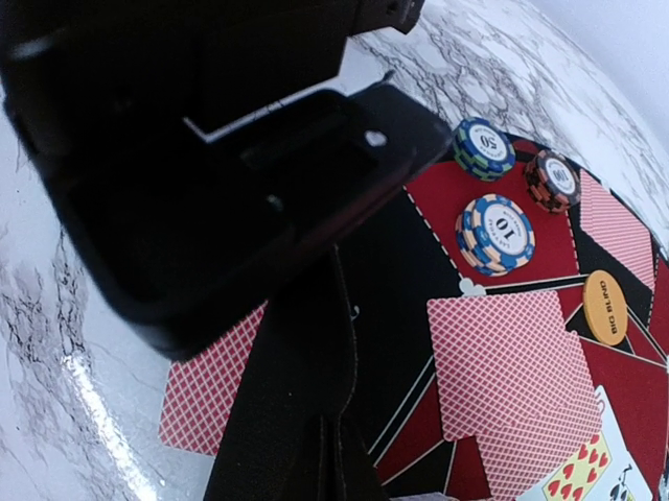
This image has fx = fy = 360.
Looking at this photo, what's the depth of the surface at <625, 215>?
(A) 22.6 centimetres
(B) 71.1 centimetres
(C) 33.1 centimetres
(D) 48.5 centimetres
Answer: A
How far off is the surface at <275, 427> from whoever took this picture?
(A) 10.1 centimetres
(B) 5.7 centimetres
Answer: A
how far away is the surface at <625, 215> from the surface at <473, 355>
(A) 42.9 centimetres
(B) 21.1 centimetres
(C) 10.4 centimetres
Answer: B
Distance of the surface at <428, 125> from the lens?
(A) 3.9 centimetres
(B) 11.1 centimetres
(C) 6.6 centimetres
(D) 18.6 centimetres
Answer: C
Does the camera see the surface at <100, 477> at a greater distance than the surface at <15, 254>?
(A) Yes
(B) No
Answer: B
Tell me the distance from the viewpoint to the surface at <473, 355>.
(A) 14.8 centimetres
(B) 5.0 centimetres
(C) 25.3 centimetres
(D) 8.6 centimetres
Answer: A
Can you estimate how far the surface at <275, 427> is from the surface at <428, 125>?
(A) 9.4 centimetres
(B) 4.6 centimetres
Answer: A
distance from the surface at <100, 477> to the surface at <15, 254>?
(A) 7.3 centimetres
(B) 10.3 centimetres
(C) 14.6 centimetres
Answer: B
